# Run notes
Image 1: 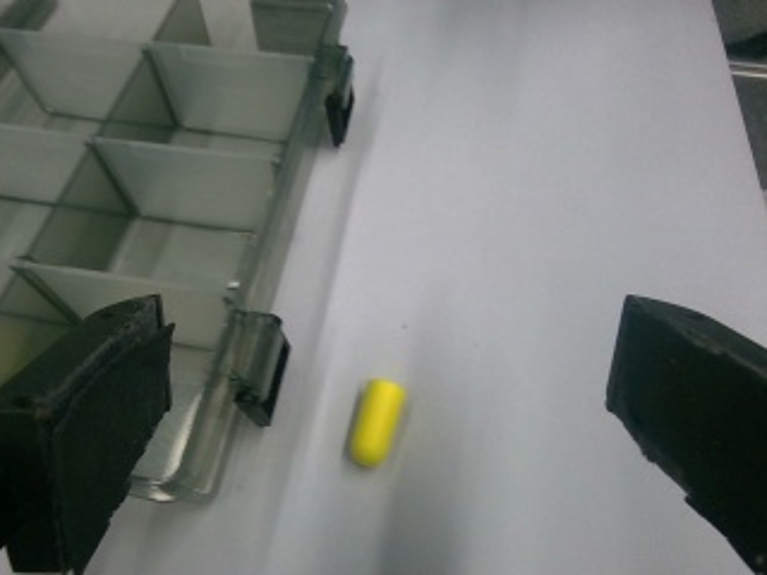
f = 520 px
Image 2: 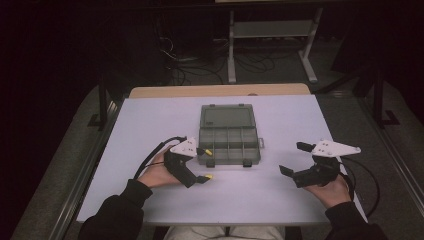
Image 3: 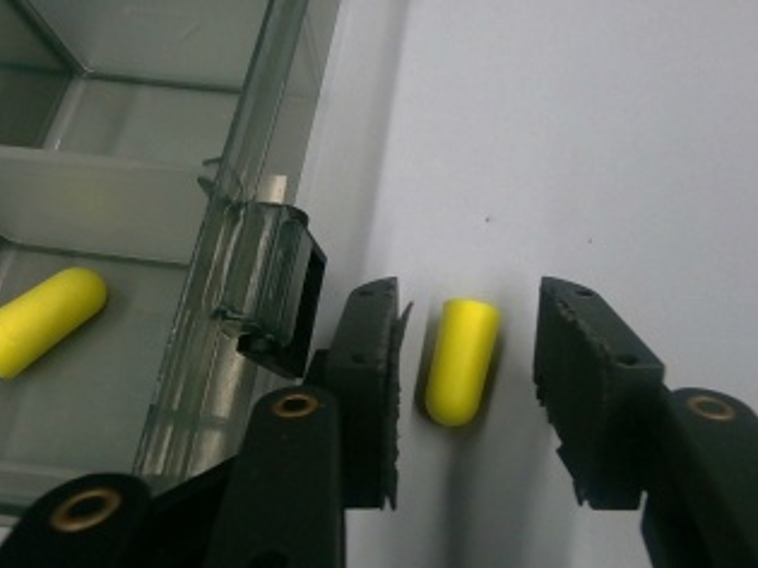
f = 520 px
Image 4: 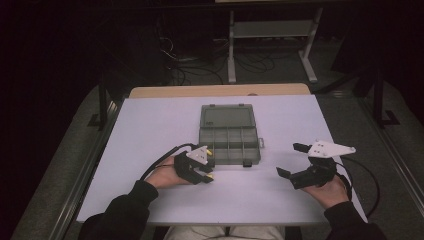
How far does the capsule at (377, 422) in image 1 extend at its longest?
2.6cm, roughly.

